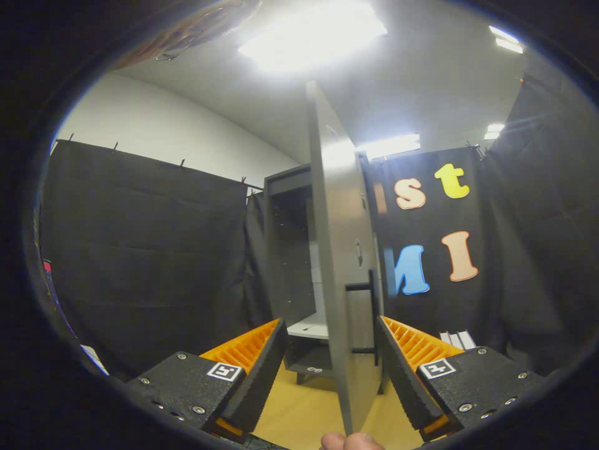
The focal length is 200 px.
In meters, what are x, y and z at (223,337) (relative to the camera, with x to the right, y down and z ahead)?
(-0.519, 0.793, 1.048)

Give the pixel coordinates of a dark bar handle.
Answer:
[371, 316]

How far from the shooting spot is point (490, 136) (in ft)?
5.562

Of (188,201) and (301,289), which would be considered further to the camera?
(188,201)

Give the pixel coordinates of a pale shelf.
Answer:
(312, 329)

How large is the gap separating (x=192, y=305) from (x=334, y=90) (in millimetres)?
2392

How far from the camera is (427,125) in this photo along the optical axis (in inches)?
76.79

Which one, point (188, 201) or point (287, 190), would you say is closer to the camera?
point (287, 190)

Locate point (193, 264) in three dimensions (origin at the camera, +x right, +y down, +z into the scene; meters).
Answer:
(-0.677, 0.269, 1.140)

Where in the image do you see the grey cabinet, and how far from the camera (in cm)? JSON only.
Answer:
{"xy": [289, 249], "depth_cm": 76.1}

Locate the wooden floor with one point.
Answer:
(298, 412)

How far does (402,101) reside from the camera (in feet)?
5.416

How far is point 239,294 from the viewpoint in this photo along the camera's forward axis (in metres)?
1.290

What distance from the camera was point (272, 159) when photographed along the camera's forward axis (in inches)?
104.56

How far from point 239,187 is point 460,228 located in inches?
63.64

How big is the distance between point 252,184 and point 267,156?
976 mm

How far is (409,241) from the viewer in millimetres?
937

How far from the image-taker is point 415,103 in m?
1.624

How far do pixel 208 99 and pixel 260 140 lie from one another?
104.5 centimetres

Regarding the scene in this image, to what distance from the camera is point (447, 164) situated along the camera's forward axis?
90.7cm
